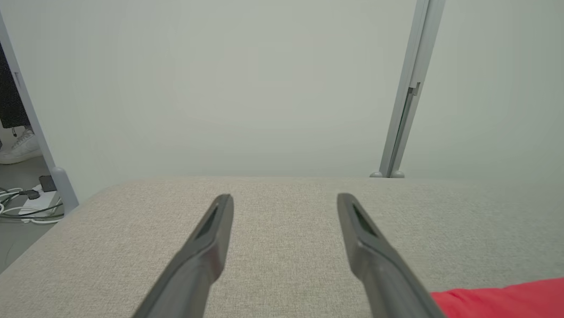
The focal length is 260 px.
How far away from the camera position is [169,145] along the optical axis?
76.0 centimetres

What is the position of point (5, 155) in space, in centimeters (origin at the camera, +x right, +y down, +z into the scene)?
(-138.1, -2.0, 129.4)

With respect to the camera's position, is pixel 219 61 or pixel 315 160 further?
pixel 315 160

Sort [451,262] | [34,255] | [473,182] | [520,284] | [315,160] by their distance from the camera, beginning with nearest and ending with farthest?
[520,284] < [451,262] < [34,255] < [473,182] < [315,160]

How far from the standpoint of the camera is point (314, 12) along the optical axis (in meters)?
0.631

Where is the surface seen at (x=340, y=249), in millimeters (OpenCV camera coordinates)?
(69, 106, 294)

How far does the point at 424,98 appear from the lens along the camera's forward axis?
713 millimetres

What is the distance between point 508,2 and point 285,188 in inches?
28.38

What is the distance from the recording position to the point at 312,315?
0.721 ft

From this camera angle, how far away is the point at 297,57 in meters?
0.669

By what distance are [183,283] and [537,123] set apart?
1048mm

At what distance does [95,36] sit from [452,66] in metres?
0.899

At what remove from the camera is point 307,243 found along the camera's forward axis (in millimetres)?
303

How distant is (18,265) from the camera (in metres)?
0.296

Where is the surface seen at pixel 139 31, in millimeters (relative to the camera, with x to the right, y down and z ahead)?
(-336, -300, 645)

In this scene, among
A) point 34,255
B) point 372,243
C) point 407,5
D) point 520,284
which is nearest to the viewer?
point 372,243

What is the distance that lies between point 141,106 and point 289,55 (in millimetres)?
411

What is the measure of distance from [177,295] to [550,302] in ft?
1.033

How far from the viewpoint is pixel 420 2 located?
2.037ft

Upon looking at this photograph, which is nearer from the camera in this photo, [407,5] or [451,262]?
[451,262]

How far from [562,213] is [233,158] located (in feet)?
2.380

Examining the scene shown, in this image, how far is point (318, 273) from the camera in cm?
26.2

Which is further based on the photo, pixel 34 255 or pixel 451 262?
pixel 34 255
